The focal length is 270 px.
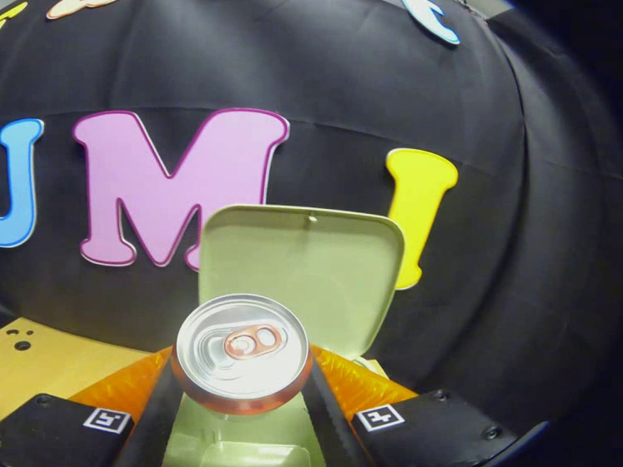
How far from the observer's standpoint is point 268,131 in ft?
1.200

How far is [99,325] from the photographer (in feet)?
1.376

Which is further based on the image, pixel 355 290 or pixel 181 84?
pixel 181 84

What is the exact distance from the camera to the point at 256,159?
0.375 m

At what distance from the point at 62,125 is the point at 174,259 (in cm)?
34.1

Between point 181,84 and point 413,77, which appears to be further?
point 413,77

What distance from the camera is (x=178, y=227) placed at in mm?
378

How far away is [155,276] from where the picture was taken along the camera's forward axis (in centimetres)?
40.0

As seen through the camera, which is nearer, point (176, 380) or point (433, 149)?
point (176, 380)

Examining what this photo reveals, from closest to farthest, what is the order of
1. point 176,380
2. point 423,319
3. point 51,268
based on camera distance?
point 176,380
point 51,268
point 423,319

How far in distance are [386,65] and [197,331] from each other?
49.9 cm

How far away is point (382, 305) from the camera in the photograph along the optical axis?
26.3cm

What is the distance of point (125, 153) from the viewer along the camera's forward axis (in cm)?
31.5

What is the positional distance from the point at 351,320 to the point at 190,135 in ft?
1.141

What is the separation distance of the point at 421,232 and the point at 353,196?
0.534ft

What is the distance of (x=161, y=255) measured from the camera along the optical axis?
0.386 m

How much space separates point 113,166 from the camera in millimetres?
316

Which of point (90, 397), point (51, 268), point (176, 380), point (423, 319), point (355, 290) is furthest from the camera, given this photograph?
point (423, 319)

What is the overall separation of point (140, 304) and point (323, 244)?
0.403 metres

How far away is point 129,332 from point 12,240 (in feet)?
1.159

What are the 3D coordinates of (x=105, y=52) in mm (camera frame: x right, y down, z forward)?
(-305, -355, 243)

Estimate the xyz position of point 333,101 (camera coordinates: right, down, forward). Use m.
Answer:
(0.047, -0.230, 0.373)

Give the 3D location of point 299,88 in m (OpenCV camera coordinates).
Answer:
(-0.003, -0.248, 0.355)
